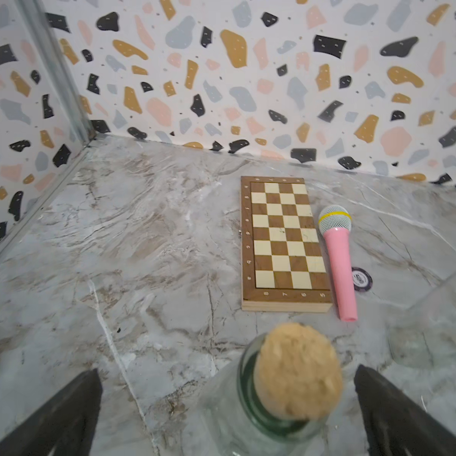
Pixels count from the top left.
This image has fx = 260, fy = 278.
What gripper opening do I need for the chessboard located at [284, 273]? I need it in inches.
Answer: Just about 4.6 inches.
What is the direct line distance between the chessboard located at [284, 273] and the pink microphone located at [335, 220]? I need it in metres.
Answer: Somewhere around 0.120 metres.
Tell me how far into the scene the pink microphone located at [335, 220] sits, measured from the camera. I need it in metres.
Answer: Around 0.400 metres.
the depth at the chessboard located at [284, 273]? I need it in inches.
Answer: Maybe 14.3 inches.
